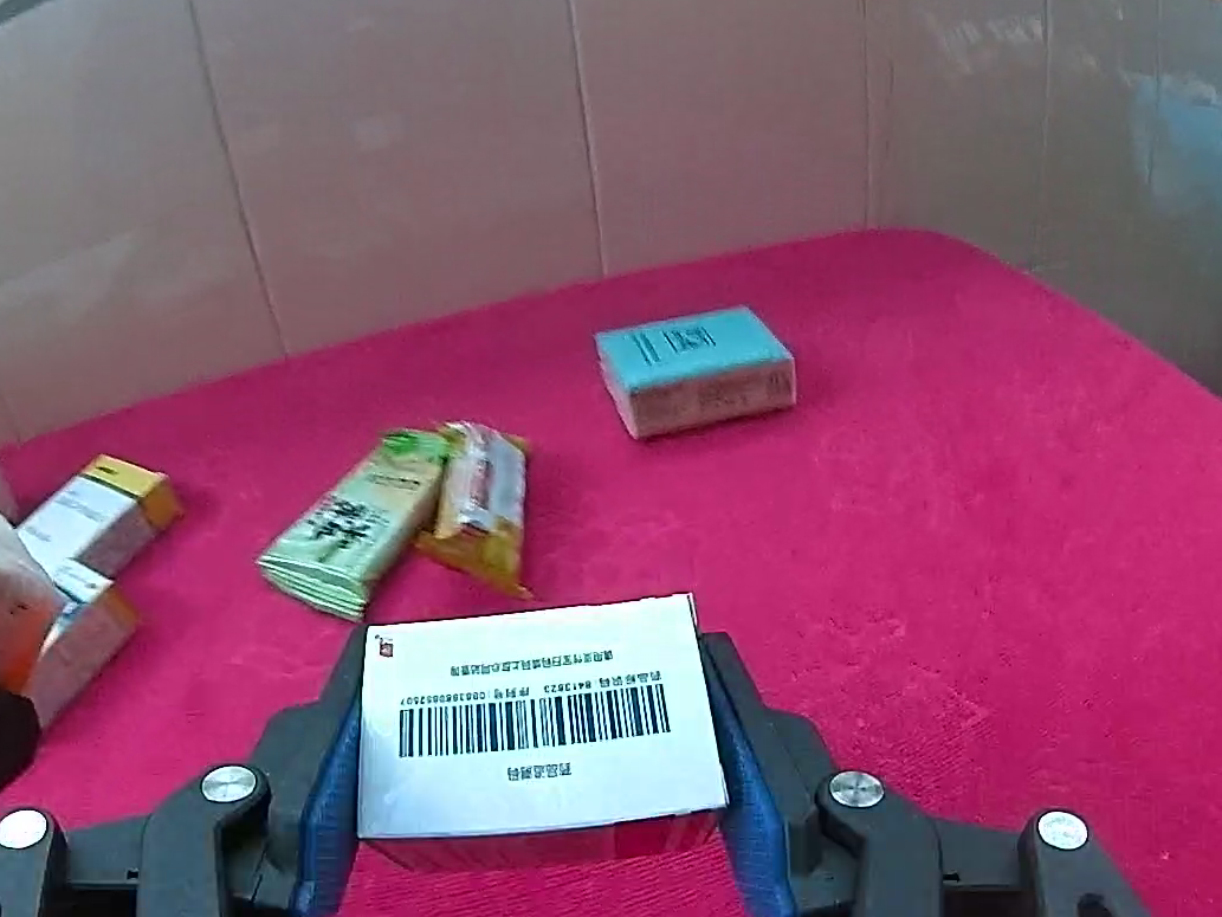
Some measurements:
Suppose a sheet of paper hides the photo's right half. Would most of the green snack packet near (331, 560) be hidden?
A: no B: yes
A
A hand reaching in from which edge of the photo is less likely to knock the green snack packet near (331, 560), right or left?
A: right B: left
A
